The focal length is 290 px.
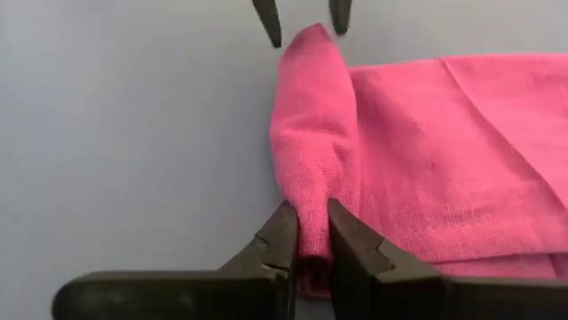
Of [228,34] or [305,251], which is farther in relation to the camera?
[228,34]

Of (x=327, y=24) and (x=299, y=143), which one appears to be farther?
(x=327, y=24)

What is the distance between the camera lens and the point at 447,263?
11.2 cm

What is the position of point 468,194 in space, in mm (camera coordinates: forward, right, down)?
(121, 78, 14)

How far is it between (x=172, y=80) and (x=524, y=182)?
0.178 metres

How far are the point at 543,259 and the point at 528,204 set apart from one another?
0.071 ft

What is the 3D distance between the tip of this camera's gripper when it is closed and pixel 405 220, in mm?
41

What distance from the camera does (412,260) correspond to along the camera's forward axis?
6.3cm

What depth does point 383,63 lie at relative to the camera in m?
0.165

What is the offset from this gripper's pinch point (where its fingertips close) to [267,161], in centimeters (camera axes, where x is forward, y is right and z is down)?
(2.5, -1.9, -1.8)

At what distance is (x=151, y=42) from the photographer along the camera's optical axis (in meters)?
0.173

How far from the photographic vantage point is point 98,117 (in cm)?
14.6

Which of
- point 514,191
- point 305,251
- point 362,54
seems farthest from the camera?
point 362,54

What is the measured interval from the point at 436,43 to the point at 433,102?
0.175ft

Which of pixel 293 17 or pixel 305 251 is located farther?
pixel 293 17

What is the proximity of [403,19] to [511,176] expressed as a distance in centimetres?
11.5

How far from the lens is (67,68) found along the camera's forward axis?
162mm

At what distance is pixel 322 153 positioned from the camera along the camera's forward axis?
112mm

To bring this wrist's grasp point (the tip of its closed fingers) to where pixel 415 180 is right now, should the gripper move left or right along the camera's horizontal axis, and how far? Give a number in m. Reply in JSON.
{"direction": "right", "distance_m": 0.047}

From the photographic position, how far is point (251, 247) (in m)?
0.067

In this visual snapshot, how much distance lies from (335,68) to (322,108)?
27 millimetres

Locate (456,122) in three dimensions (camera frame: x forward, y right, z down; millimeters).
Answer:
(139, 83, -19)

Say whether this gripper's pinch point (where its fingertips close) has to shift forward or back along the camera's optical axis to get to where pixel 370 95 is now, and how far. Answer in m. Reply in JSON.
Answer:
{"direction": "forward", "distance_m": 0.039}

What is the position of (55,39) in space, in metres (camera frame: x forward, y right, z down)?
(0.172, -0.139, -0.073)

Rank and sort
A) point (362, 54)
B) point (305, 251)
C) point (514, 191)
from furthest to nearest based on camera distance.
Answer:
point (362, 54), point (514, 191), point (305, 251)

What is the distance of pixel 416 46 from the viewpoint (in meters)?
0.171

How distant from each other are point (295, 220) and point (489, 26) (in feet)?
0.616
